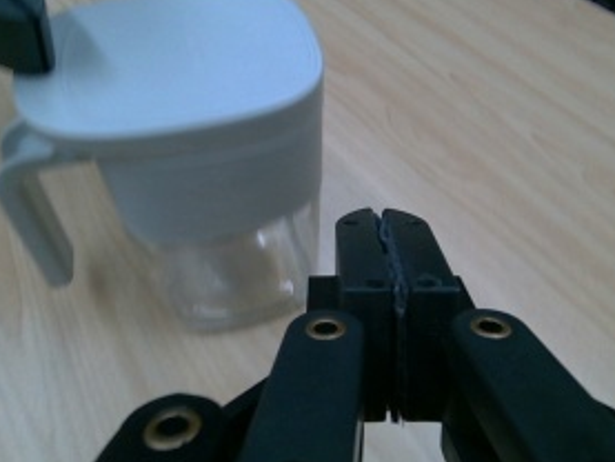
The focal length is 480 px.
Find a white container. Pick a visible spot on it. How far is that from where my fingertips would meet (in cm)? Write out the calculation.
Where the fingertips would meet: at (374, 252), depth ≈ 11.2 cm
White container: at (176, 98), depth ≈ 12.7 cm
Forward = object depth - fingertip depth = 12.7 - 11.2 = 1.5 cm
Right of the fingertips ≈ -5.1 cm
Down from the fingertips ≈ -3.9 cm
Straight-line distance = sqrt(forward^2 + right^2 + down^2) = sqrt(1.5^2 + (-5.1)^2 + (-3.9)^2) = 6.6 cm
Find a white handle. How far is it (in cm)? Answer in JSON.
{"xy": [32, 154], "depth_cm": 14.2}
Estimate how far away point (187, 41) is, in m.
0.145
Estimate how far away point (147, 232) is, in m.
0.148
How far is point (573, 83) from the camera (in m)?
0.332
